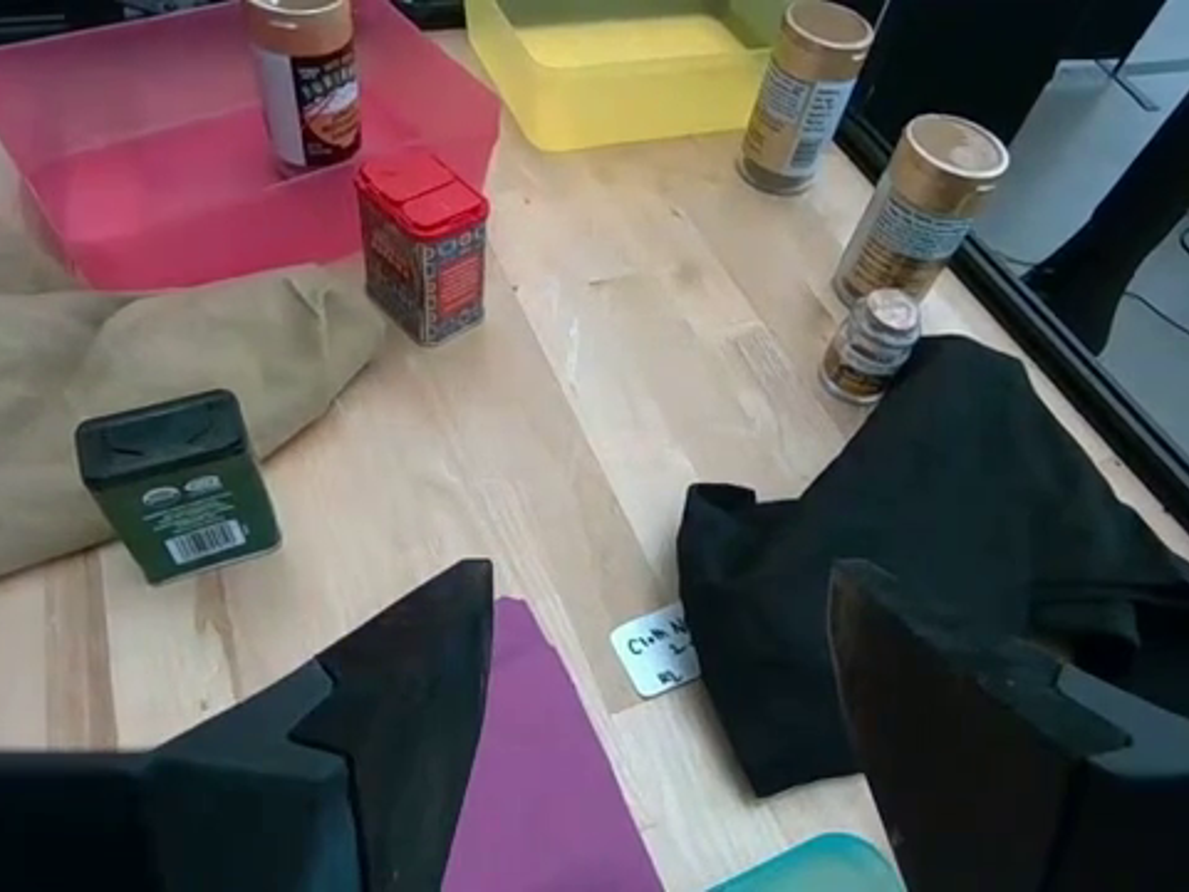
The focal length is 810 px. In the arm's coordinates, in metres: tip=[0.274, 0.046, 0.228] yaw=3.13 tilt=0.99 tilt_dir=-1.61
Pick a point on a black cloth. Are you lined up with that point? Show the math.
Black cloth: at (962, 496)
Spot straight below the gripper: (579, 862)
Gap right in the picture ≈ 0.183 m
Gap up in the picture ≈ 0.163 m
Picture right, in the arm's axes = (cos(yaw), sin(yaw)) = (cos(3.13), sin(3.13)) = (-1.000, 0.012)
Picture up, in the arm's axes = (-sin(yaw), cos(yaw)) = (-0.012, -1.000)
Move = gap right · picture right + gap up · picture up = 0.183 · (-1.000, 0.012) + 0.163 · (-0.012, -1.000) = (-0.185, -0.161) m
Goal = tip + move = (0.274, 0.046) + (-0.185, -0.161) = (0.089, -0.115) m
Distance to move = √((-0.185)² + (-0.161)²) = 0.245 m
Lined up (within 0.02 m)? 0.245 ≥ 0.02, so no
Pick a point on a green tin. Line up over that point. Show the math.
Green tin: at (169, 472)
Spot straight below the gripper: (579, 862)
Gap right in the picture ≈ -0.157 m
Gap up in the picture ≈ 0.118 m
Picture right, in the arm's axes = (cos(yaw), sin(yaw)) = (cos(3.13), sin(3.13)) = (-1.000, 0.012)
Picture up, in the arm's axes = (-sin(yaw), cos(yaw)) = (-0.012, -1.000)
Move = gap right · picture right + gap up · picture up = -0.157 · (-1.000, 0.012) + 0.118 · (-0.012, -1.000) = (0.156, -0.120) m
Goal = tip + move = (0.274, 0.046) + (0.156, -0.120) = (0.430, -0.074) m
Distance to move = √(0.156² + (-0.120)²) = 0.197 m
Already lined up (within 0.02 m)? 0.197 ≥ 0.02, so no
